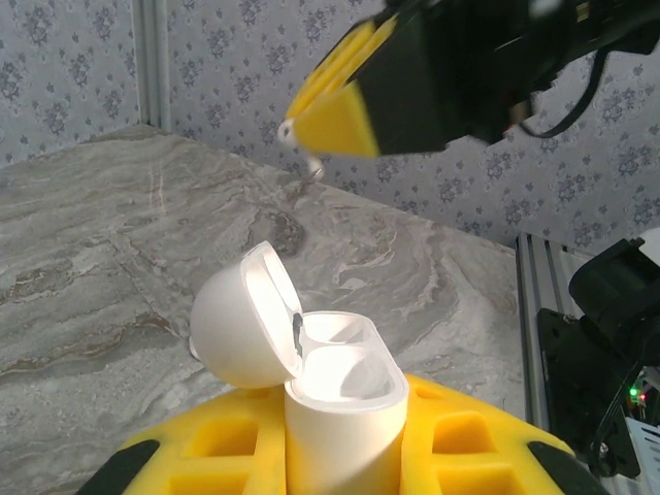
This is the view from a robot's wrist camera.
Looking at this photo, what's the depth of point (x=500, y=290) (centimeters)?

53.8 centimeters, roughly.

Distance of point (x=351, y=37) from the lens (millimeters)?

Maybe 208 millimeters.

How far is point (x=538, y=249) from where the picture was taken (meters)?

Roughly 0.654 meters from the viewpoint.

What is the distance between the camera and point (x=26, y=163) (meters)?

Looks like 0.564 meters.

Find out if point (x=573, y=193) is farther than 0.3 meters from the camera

Yes.

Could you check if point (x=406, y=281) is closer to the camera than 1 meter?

Yes.

